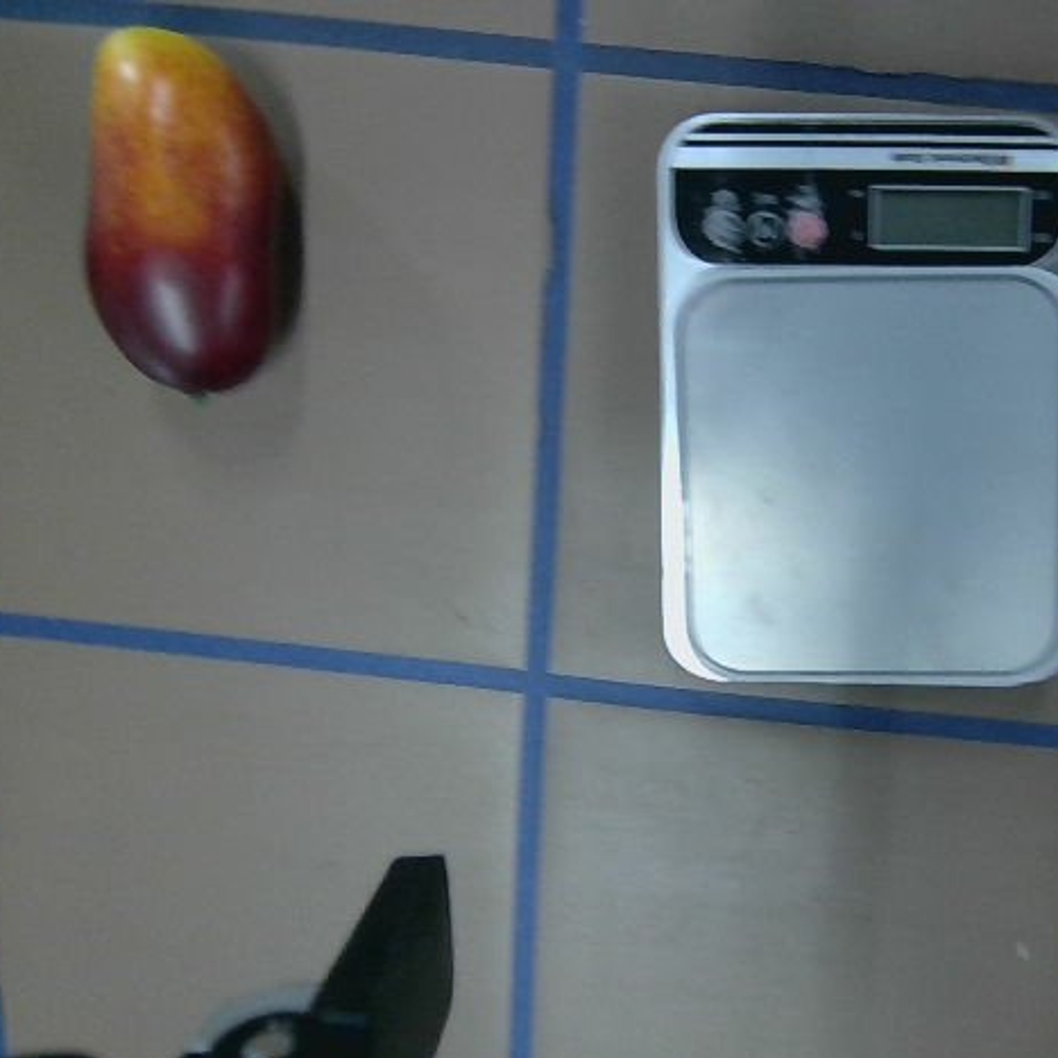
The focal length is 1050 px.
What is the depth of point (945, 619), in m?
0.382
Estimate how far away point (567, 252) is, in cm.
39.6
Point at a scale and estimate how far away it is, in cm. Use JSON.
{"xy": [873, 322], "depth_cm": 36.4}
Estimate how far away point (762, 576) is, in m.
0.379
